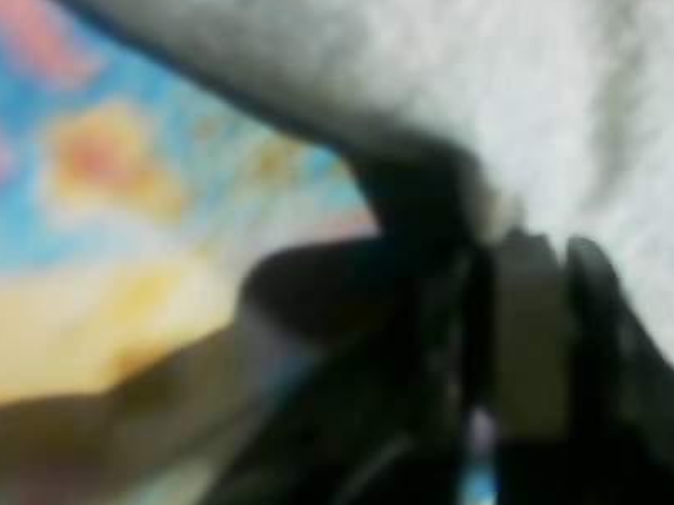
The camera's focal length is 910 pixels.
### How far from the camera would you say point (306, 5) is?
10.1 cm

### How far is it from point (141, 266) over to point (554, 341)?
4.4 cm

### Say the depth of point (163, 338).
10.3 cm

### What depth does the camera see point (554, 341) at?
9.5 cm

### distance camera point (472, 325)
10.2 cm

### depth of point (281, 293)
10.7 cm

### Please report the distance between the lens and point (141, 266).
10.1 cm

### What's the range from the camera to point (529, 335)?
9.6 cm

